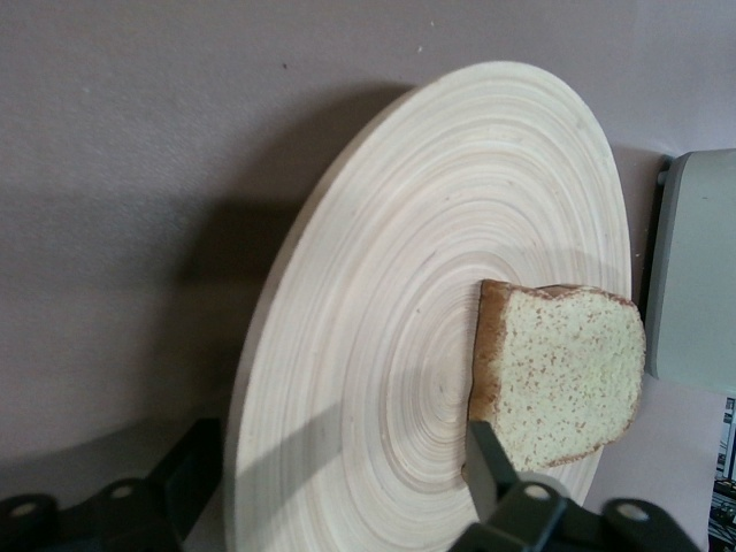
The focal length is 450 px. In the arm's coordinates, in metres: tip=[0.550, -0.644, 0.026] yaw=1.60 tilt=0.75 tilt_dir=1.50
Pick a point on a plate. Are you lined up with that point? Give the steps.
Plate: pixel (484, 177)
Where the gripper would land if lowered straight down: (335, 444)
Gap right in the image ≈ 0.089 m
Gap up in the image ≈ 0.100 m
Image right, in the arm's axes = (cos(yaw), sin(yaw)) = (cos(1.60), sin(1.60)) = (-0.029, 1.000)
Image up, in the arm's axes = (-sin(yaw), cos(yaw)) = (-1.000, -0.029)
Move = gap right × image right + gap up × image up = 0.089 × (-0.029, 1.000) + 0.100 × (-1.000, -0.029) = (-0.103, 0.086) m
New position = tip + move = (0.550, -0.644) + (-0.103, 0.086) = (0.447, -0.558) m
Distance to move = √((-0.103)² + 0.086²) = 0.134 m
Lined up (within 0.02 m)? 0.134 ≥ 0.02, so no
